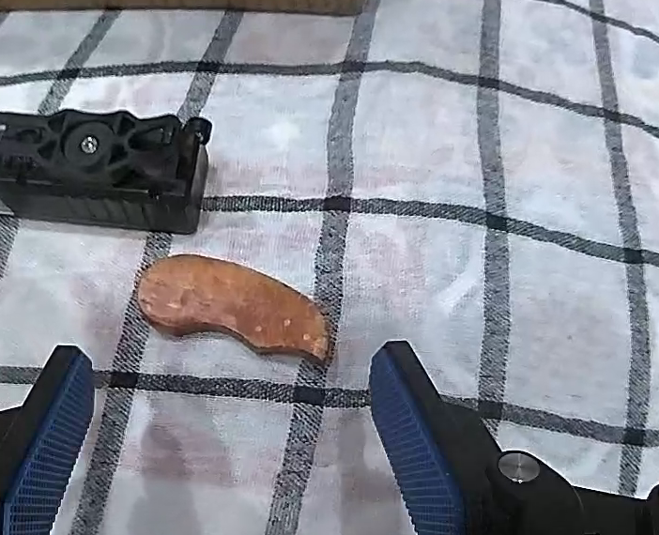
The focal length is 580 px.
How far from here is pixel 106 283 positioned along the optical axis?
16.2 cm

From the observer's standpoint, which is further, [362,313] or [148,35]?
[148,35]

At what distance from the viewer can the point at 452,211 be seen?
7.05 inches

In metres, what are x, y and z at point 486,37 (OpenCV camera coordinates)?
(0.065, -0.088, 0.210)

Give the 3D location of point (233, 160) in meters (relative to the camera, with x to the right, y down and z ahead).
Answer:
(-0.030, -0.034, 0.181)

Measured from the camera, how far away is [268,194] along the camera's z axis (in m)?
0.177

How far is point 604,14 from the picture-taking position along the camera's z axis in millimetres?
223

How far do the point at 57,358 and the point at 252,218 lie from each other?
0.274 feet

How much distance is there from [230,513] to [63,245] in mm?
95

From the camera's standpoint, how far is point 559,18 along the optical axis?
0.219m

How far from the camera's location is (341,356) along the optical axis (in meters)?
0.160

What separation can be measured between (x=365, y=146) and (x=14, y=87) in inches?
5.22

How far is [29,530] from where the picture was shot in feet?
0.229

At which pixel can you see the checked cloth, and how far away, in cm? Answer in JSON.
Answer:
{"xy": [550, 143], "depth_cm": 19.2}

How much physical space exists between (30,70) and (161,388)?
0.133 m

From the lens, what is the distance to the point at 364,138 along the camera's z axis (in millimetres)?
187

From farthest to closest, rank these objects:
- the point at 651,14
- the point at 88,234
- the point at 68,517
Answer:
the point at 651,14, the point at 88,234, the point at 68,517

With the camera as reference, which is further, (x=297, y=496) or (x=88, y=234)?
(x=88, y=234)
